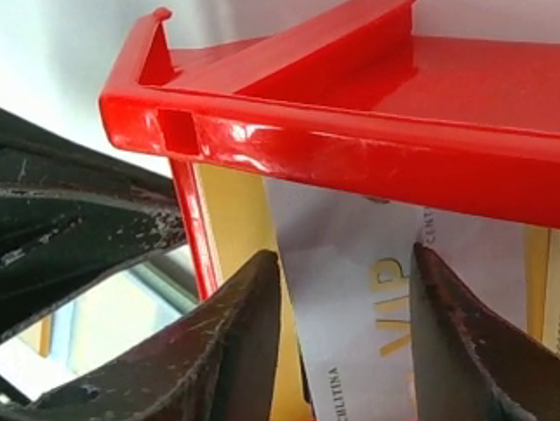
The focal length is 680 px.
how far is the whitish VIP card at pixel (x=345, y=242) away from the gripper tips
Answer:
0.4 inches
